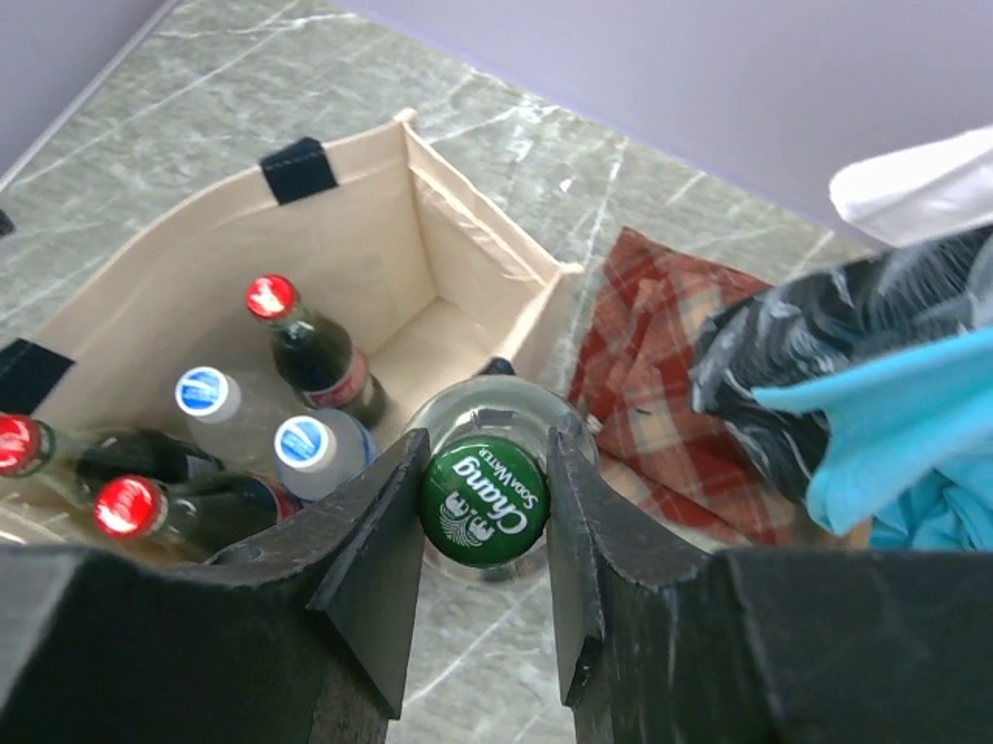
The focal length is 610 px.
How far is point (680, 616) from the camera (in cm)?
3.2
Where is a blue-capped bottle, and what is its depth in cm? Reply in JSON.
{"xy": [326, 448], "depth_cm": 35.0}
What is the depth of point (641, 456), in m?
0.529
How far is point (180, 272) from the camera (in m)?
0.363
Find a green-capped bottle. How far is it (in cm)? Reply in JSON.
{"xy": [484, 507], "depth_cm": 9.5}
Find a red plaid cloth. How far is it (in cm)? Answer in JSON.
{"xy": [698, 481], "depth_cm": 52.5}
